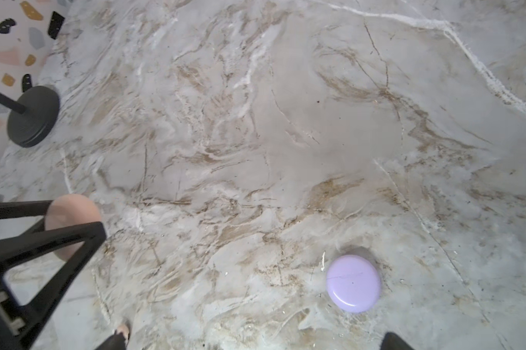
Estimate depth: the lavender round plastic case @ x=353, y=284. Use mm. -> Its depth is about 242 mm.
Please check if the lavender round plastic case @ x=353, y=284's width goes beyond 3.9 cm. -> Yes.
